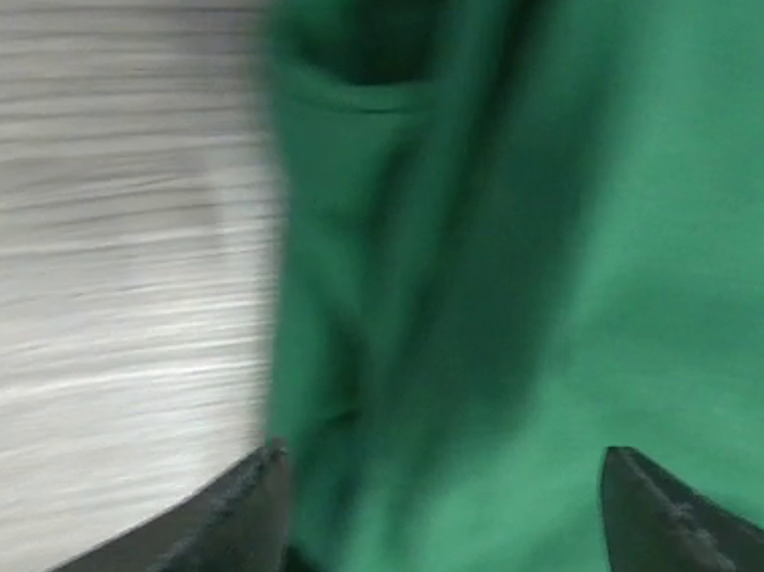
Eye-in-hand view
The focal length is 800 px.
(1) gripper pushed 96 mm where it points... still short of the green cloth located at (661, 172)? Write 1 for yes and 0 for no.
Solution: 0
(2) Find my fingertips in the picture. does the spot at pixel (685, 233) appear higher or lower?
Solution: In the picture, the spot at pixel (685, 233) appears higher than the fingertips.
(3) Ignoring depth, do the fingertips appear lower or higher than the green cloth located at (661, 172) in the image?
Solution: In the image, the fingertips appear lower than the green cloth located at (661, 172).
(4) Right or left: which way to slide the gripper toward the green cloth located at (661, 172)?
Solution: For the green cloth located at (661, 172), it's right.
